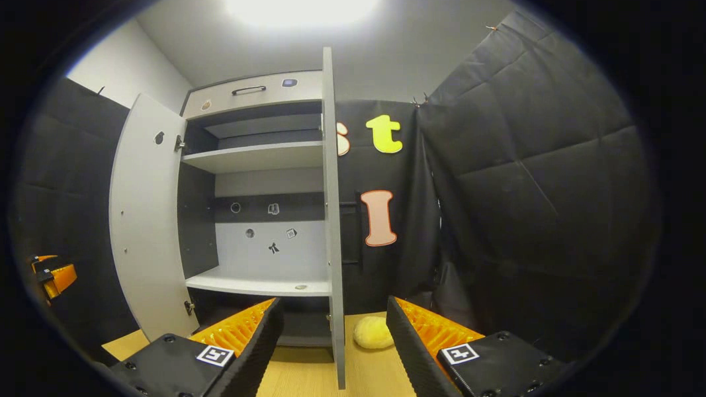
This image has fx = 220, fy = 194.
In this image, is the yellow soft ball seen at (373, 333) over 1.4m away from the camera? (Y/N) N
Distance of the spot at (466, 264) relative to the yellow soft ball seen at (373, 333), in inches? 21.6in
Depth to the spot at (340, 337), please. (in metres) 0.260m
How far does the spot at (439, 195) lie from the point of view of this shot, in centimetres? 106.6cm
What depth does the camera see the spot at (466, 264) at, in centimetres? 84.0cm
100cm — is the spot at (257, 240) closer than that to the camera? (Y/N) Y
